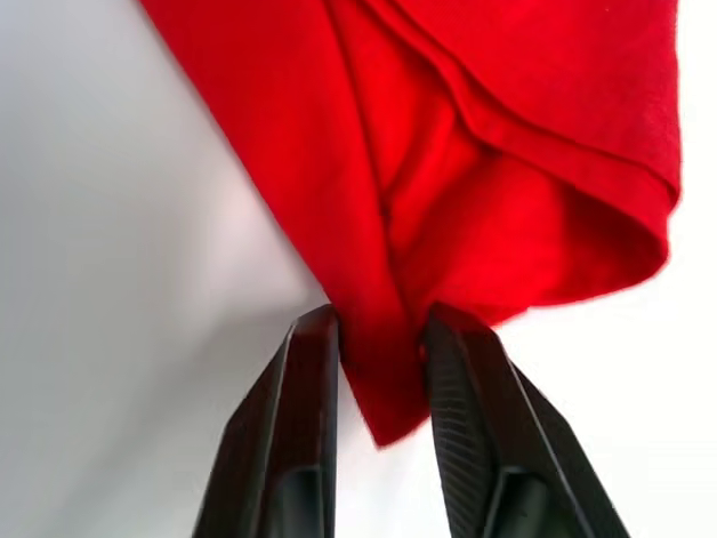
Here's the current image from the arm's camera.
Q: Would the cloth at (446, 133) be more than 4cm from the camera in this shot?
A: Yes
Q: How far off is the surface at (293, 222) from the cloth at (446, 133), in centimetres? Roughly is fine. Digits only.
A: 4
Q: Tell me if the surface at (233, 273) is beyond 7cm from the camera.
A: Yes
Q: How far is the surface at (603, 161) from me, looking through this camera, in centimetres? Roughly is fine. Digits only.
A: 10
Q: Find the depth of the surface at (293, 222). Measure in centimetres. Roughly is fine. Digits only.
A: 9
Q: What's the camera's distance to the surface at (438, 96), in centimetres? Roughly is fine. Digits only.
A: 10
